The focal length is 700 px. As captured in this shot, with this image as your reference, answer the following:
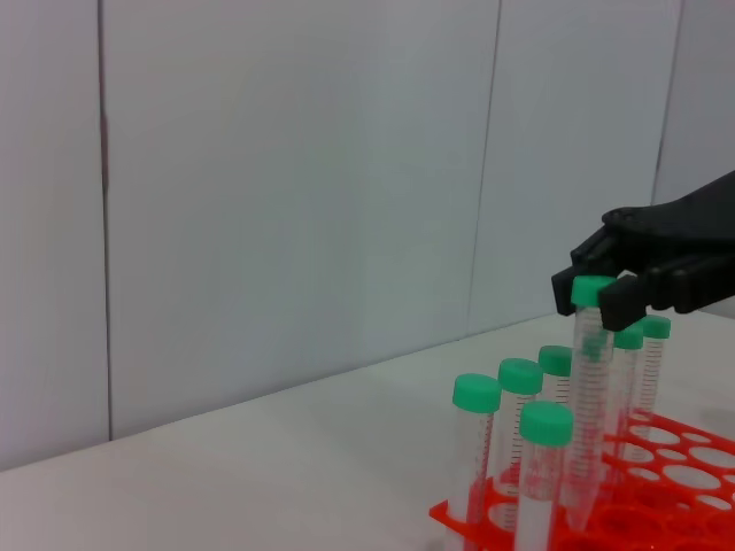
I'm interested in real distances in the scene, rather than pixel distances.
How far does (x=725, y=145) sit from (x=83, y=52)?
781 millimetres

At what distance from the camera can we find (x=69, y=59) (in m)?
0.42

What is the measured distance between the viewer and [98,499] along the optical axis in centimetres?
42.0

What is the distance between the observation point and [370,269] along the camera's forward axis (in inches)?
25.02

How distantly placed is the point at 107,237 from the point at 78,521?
0.585 feet

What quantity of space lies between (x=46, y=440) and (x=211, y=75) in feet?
0.89

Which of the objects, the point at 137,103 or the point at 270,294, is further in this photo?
the point at 270,294

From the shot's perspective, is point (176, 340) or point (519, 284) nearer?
point (176, 340)

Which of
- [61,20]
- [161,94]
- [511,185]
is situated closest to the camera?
[61,20]

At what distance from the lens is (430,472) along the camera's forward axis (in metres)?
0.47

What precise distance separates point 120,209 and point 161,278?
5.9cm

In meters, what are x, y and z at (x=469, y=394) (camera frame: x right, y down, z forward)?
(0.048, 0.051, 0.310)

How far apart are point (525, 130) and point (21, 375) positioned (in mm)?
530

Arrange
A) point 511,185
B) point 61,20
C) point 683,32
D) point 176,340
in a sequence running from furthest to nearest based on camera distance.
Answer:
point 683,32 > point 511,185 > point 176,340 > point 61,20

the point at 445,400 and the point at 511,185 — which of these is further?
the point at 511,185

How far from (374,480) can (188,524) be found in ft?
0.40

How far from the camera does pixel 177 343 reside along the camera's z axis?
0.52 metres

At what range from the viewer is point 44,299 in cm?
44.8

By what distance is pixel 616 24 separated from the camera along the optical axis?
798 mm

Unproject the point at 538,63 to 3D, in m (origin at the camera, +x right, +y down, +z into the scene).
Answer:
(0.182, -0.221, 0.721)

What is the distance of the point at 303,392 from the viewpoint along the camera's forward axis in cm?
59.1

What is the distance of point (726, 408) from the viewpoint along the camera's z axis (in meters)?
0.62

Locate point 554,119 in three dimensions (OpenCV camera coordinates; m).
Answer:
(0.211, -0.173, 0.764)
